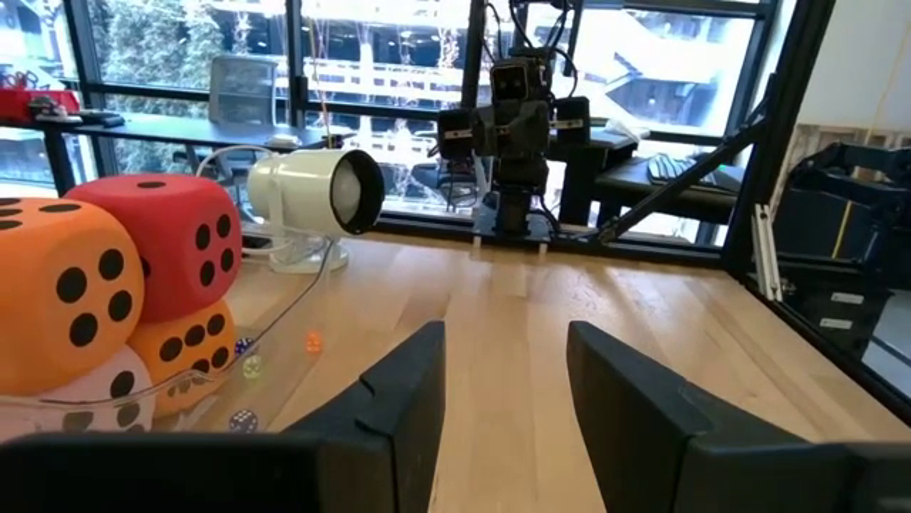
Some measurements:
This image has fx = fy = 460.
how far do the fingers have to go forward to get to the red die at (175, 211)
(Unit: centimetres)

18.7 cm

sideways offset the red die vs gripper
(Unit: centimetres)

left by 19.2 cm

